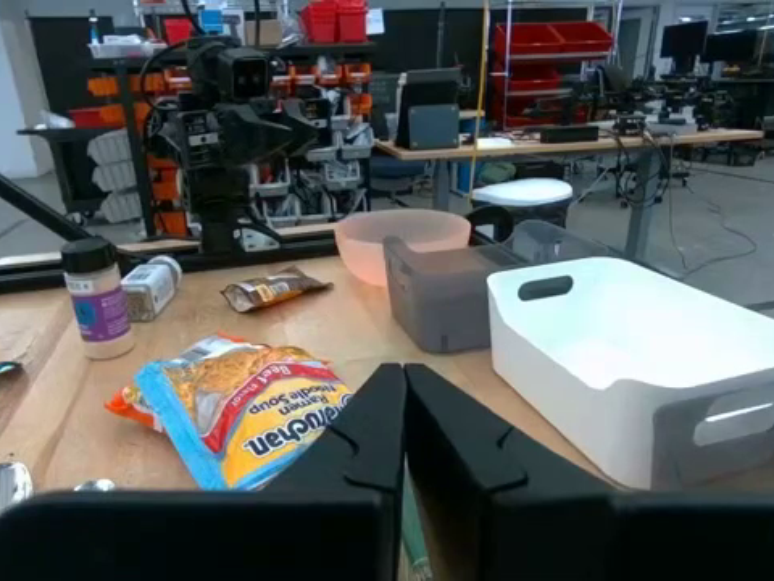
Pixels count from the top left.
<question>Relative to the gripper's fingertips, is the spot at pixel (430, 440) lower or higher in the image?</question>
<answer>Lower</answer>
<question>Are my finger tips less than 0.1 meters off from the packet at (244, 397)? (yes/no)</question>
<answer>No</answer>
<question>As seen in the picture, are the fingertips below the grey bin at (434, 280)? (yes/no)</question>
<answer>Yes</answer>
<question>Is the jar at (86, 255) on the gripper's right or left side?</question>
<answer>left</answer>
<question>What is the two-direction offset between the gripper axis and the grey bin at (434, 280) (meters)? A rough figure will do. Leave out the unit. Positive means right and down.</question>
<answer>0.06, 0.10</answer>
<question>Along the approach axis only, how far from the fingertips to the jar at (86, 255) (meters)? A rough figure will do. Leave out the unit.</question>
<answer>0.35</answer>
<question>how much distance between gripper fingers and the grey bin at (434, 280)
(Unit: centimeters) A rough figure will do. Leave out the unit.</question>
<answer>36</answer>
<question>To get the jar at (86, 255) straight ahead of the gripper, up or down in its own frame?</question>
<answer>down</answer>
